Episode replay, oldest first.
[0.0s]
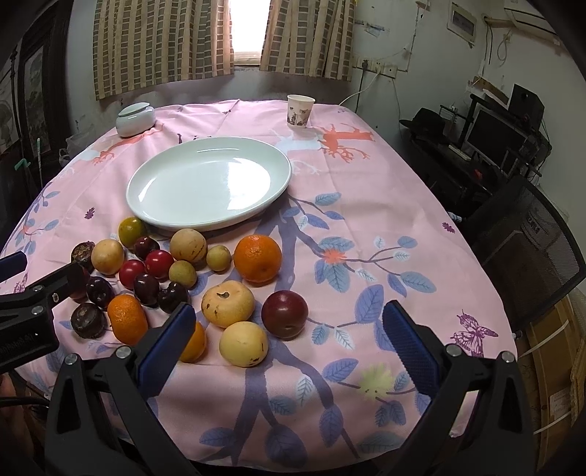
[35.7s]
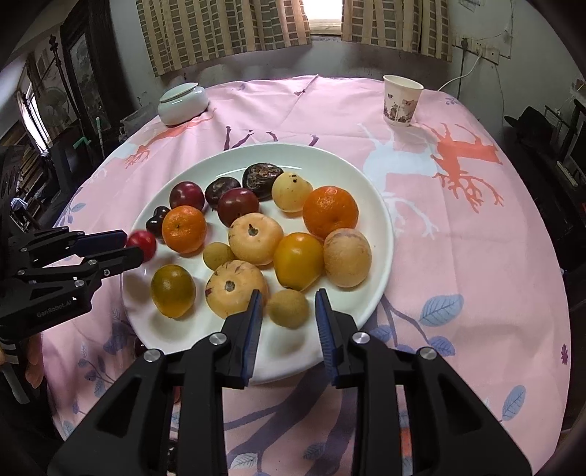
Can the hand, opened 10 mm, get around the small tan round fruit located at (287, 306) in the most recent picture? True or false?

False.

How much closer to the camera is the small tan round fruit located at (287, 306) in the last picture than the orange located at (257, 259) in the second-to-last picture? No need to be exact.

55 mm.

